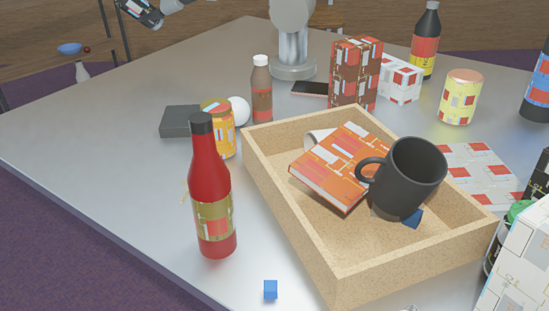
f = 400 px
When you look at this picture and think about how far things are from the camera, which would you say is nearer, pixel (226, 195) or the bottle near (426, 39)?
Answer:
Pixel (226, 195)
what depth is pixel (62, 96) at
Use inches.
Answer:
42.0 inches
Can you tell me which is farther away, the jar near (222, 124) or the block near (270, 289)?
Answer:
The jar
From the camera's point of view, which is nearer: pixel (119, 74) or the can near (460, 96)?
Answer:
The can near (460, 96)
